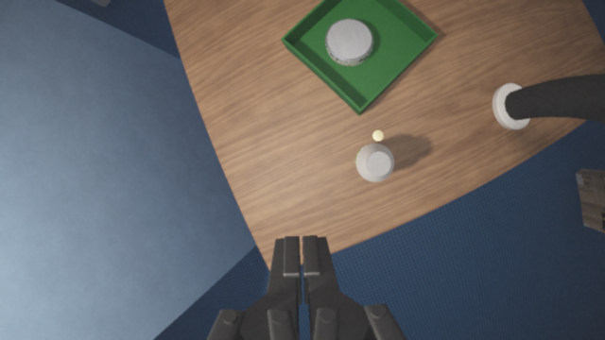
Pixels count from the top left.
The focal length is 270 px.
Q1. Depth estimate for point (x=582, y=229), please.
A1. 918 mm.

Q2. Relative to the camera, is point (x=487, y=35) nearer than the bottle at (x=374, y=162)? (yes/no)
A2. No.

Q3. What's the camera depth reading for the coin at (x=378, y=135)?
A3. 465 mm.

